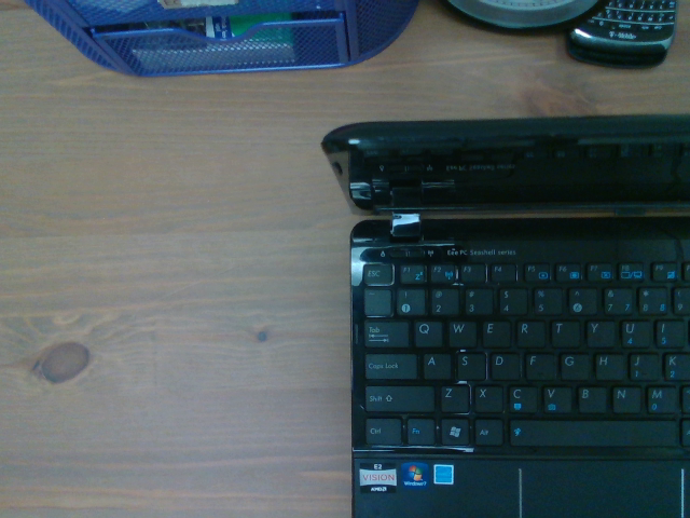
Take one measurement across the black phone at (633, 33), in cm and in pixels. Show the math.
Physical size ≈ 5.7 cm
Edge pixels: (569, 33), (674, 33)
Size in pixels = 674 − 569 = 105 px
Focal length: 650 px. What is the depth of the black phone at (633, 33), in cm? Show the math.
Distance from the camera = focal length × physical size / size in pixels = 650 × 5.7 / 105 = 35.3 cm
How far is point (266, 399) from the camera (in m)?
0.366
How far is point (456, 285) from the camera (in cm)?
32.2
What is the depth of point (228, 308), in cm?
37.5
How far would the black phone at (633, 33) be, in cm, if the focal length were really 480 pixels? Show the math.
Distance from the camera = focal length × physical size / size in pixels = 480 × 5.7 / 105 = 26.1 cm
